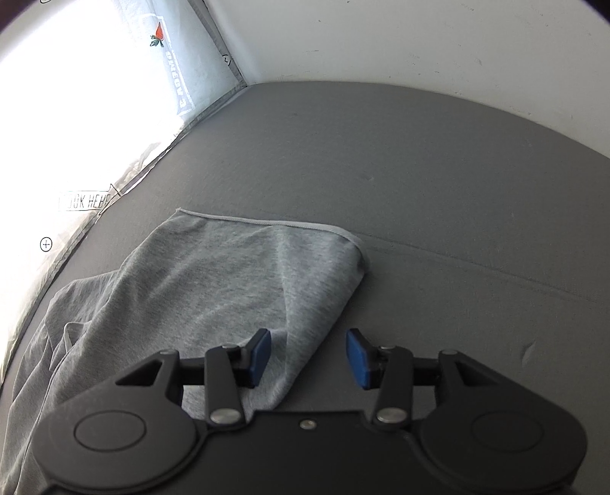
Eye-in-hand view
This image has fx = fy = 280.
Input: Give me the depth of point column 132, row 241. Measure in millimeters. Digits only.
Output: 319
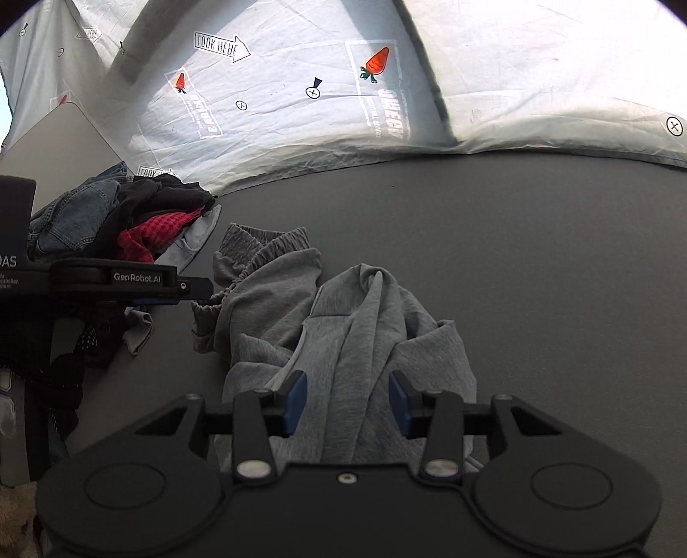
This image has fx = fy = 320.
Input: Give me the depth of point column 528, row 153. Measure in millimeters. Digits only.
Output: 366
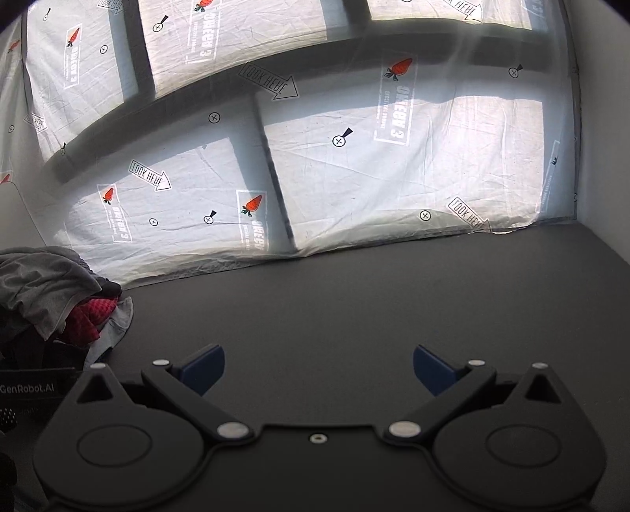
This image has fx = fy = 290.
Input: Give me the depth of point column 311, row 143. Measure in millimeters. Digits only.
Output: 622
